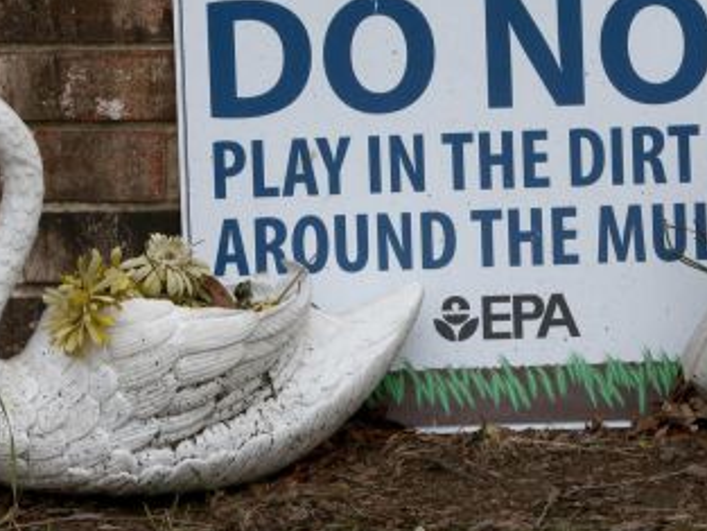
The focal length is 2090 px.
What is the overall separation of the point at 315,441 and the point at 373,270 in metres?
0.55

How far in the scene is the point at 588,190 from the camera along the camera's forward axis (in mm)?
5040

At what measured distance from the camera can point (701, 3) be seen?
16.4 feet

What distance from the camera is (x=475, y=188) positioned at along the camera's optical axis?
5055 millimetres

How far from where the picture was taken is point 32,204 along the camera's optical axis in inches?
180

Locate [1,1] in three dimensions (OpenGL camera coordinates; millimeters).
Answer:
(-852, 640, -5096)

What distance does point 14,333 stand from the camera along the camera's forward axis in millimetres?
5184

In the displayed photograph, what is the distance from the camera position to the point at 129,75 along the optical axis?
5.10 m

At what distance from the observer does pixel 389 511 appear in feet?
14.6

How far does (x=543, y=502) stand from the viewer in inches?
175

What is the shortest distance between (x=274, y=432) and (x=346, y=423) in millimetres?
506

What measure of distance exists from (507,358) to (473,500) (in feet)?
2.05

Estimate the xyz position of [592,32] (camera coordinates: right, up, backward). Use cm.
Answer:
(58, 56, -502)

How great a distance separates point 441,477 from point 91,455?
804mm

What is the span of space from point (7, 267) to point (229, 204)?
73 centimetres

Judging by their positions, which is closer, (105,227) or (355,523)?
(355,523)

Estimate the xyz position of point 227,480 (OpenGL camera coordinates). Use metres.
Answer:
(-0.28, -0.47, -4.59)

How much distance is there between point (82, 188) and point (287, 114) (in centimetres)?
54

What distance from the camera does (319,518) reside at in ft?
14.5
